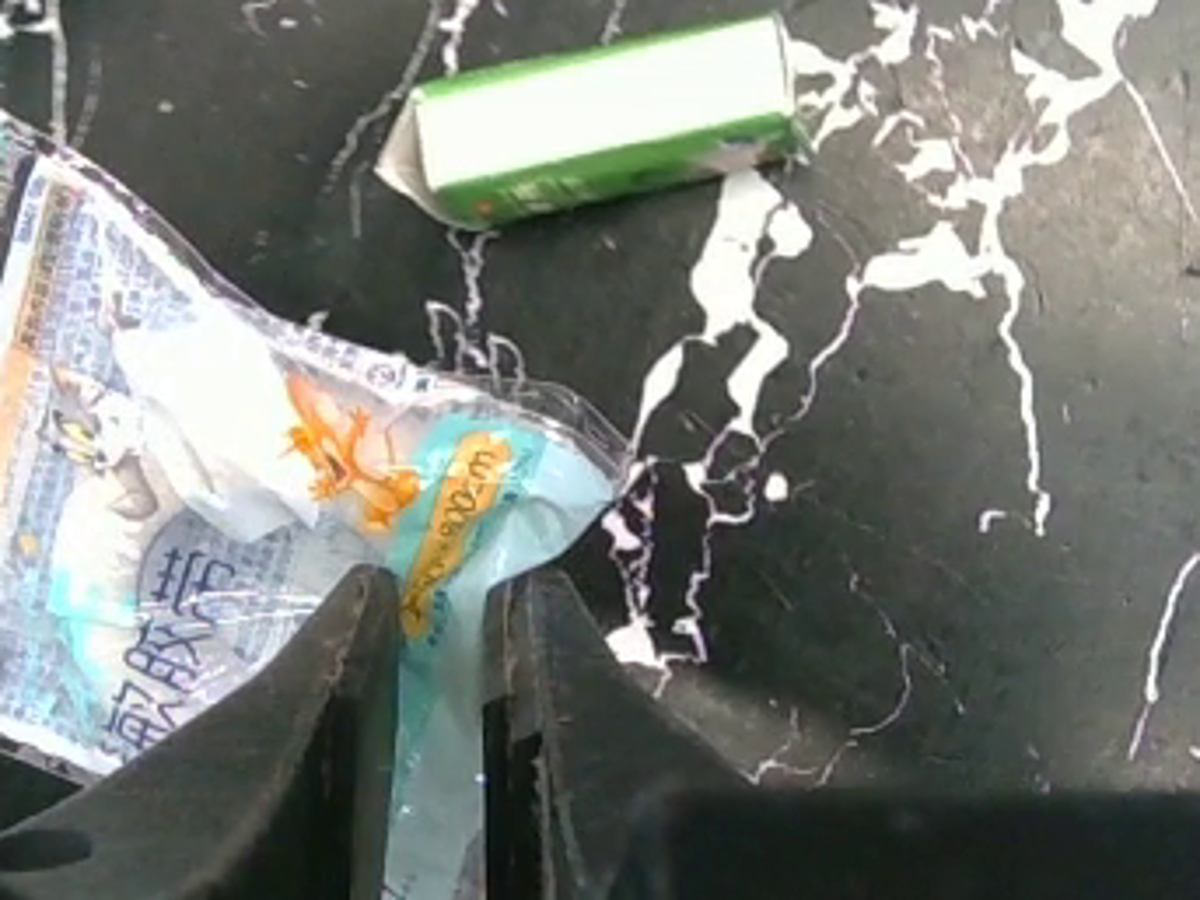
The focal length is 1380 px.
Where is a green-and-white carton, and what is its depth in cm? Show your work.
Pixel: (491, 145)
Edges: (572, 55), (601, 196)
Size in pixels = √((601 - 572)² + (196 - 55)²) = 144 px
Actual size ≈ 2.3 cm
Distance from the camera = focal length · actual size / size in pixels = 1380 · 2.3 / 144 = 22.0 cm
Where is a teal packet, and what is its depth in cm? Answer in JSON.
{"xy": [78, 478], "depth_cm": 15.0}
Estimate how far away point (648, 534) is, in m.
0.242
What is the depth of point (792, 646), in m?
0.236
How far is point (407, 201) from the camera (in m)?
0.251
